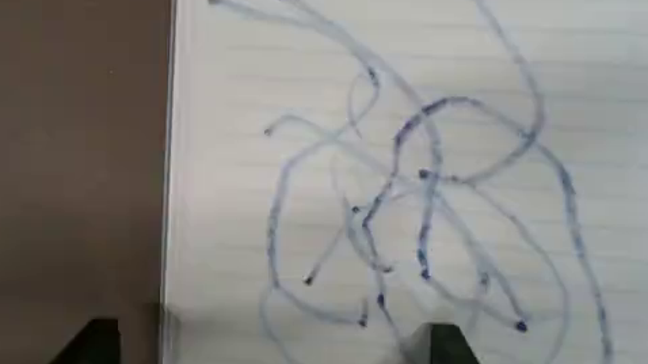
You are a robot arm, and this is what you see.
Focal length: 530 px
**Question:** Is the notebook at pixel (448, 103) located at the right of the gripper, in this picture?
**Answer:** Yes

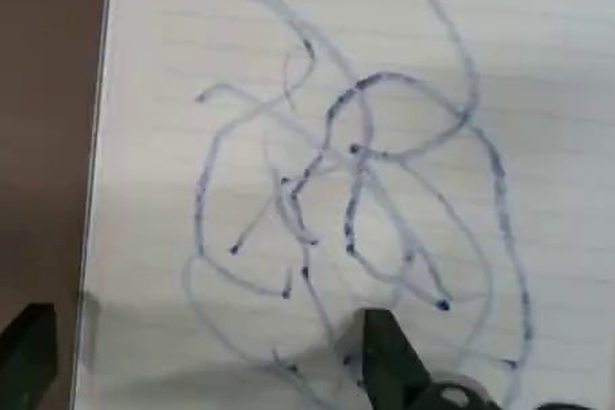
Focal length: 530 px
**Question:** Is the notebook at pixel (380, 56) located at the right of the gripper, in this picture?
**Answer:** Yes

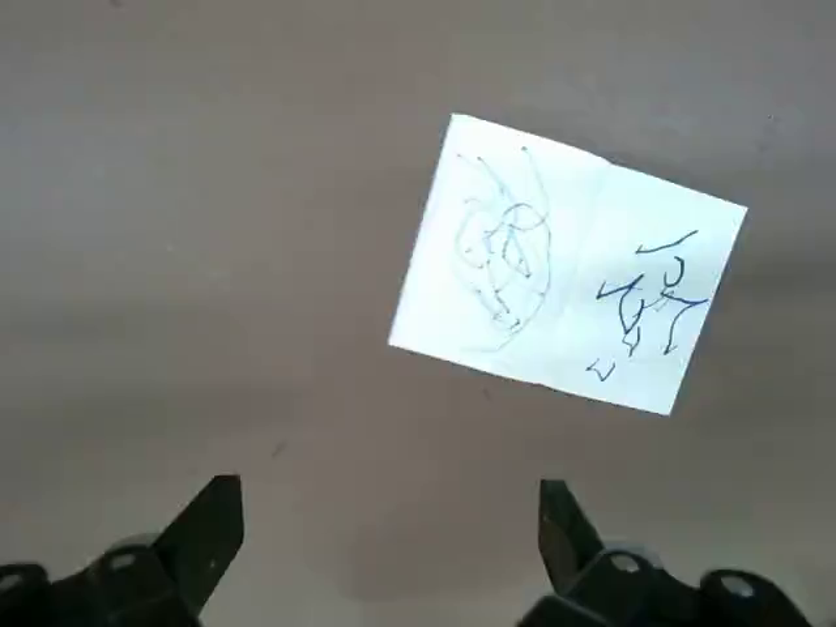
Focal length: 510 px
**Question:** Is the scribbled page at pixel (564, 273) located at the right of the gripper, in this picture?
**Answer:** Yes

